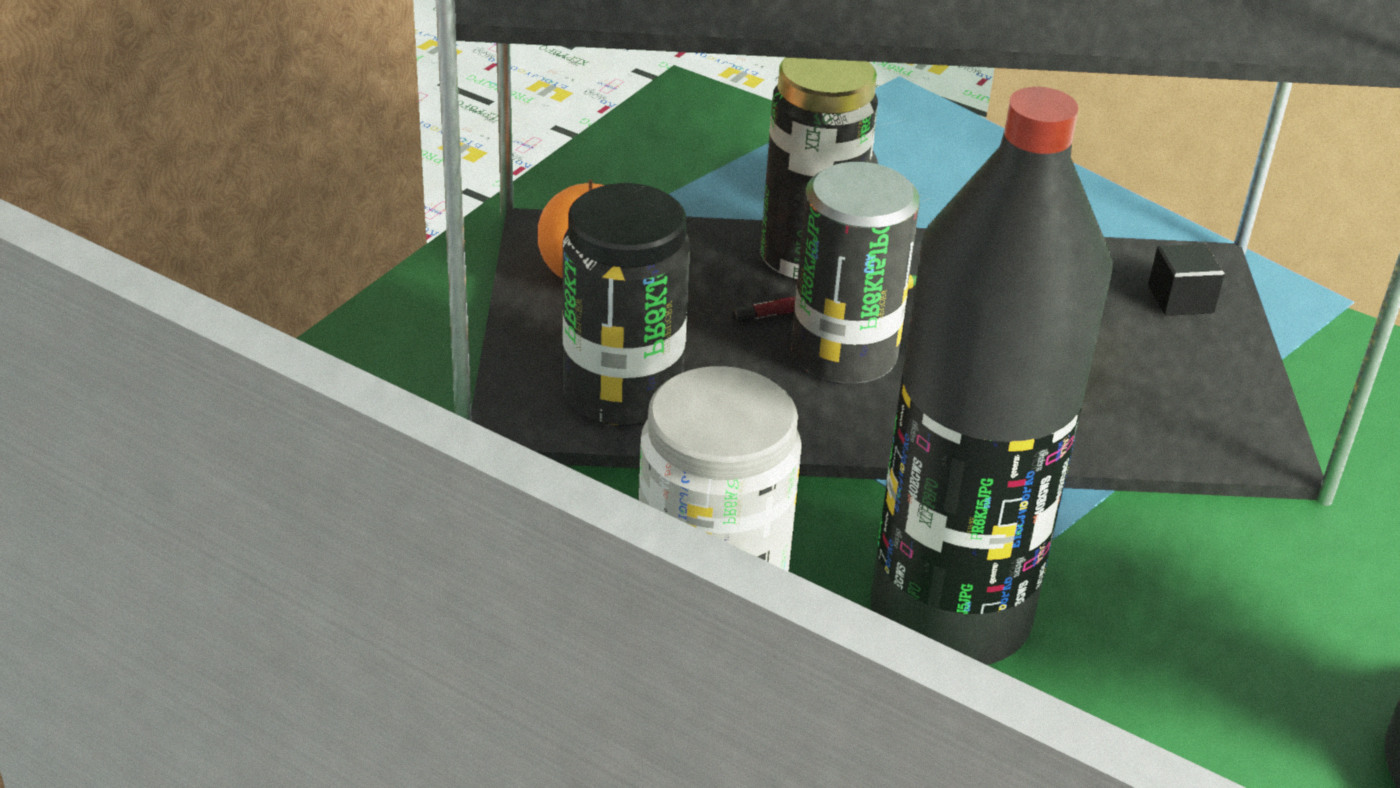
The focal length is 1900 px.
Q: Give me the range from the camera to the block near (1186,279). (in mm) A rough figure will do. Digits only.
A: 1201
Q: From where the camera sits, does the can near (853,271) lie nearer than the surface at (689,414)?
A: No
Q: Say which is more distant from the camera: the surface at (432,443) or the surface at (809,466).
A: surface at (809,466)
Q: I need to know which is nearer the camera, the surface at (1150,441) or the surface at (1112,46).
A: surface at (1112,46)
